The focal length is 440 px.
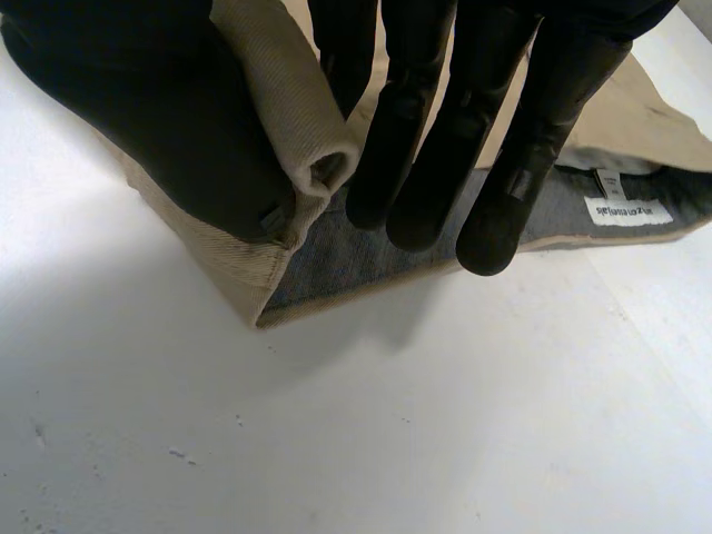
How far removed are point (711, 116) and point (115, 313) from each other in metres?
0.514

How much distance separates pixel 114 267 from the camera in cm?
14.2

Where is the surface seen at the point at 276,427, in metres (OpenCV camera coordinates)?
(-0.024, 0.051, 0.137)

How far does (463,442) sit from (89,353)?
0.126 meters

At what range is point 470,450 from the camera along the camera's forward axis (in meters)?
0.155

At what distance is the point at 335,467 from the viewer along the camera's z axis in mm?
138

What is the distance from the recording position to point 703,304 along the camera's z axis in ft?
0.809

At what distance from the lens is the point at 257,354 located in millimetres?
145

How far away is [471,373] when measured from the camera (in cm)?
16.8

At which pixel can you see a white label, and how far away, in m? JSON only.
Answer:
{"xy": [625, 210], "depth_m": 0.257}

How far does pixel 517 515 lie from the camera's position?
0.493ft

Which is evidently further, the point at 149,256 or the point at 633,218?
the point at 633,218

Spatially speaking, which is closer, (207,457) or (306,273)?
(207,457)

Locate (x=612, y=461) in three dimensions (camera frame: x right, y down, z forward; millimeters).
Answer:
(104, 79, 173)

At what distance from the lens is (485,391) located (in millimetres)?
167

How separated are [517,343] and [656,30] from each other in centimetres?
47.2

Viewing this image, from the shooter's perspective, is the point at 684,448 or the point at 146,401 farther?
the point at 684,448

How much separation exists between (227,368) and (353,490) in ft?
0.180
